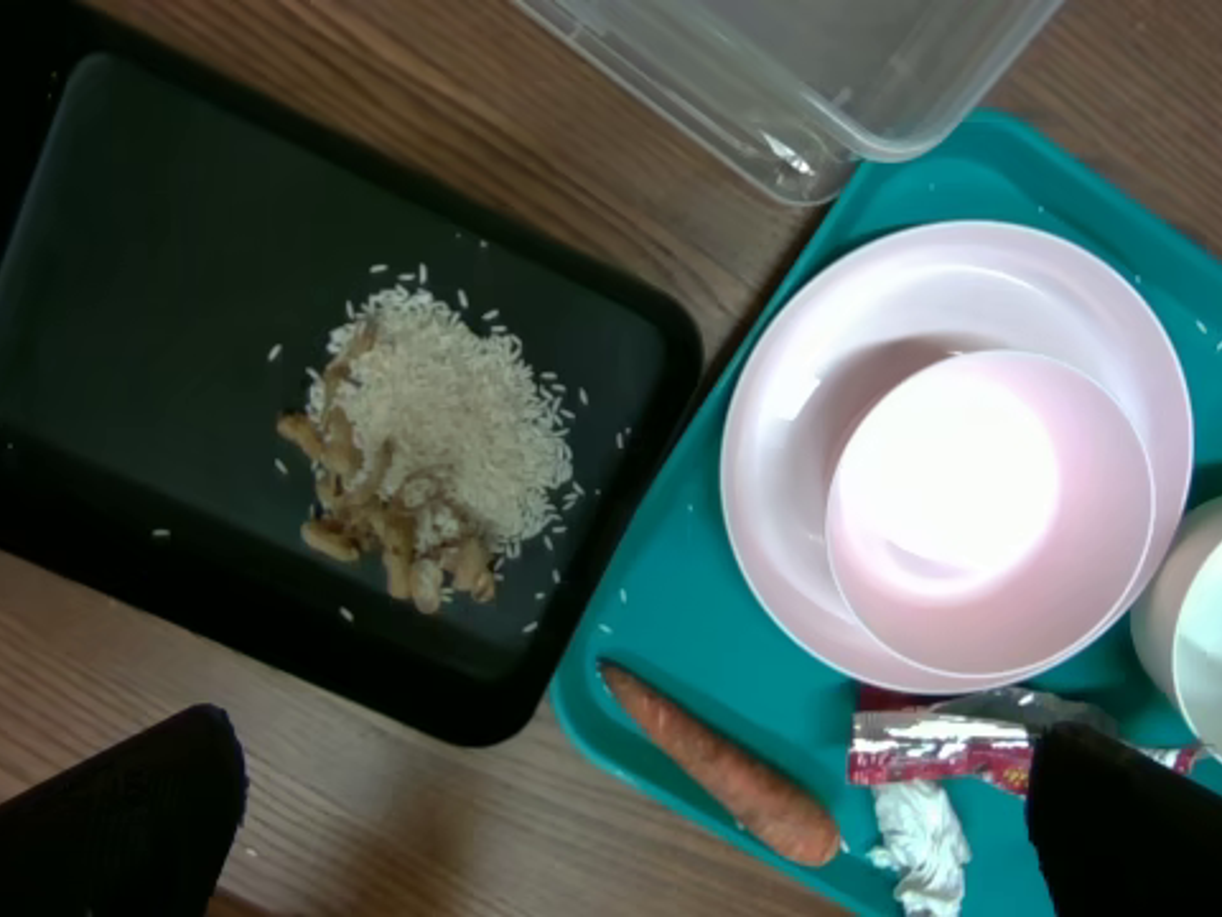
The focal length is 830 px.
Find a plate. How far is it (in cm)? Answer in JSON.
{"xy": [955, 289], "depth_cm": 31.7}
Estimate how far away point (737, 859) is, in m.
0.372
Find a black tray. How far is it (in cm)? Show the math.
Position in the image: (146, 227)
Opposite edges: (155, 611), (355, 146)
Apparent size = √((355 - 155)² + (611 - 146)²) = 506 px
Real size ≈ 19.1 cm
Depth = focal length × real size / apparent size = 830 × 19.1 / 506 = 31.3 cm
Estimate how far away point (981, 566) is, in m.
0.338
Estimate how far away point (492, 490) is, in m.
0.328
